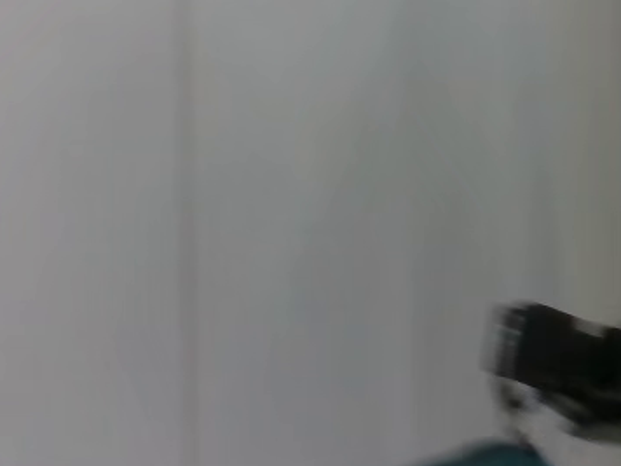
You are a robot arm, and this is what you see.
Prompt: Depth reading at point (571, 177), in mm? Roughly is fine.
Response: 1373 millimeters

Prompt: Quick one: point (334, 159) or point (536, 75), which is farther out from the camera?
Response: point (536, 75)

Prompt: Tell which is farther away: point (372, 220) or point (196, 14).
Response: point (372, 220)

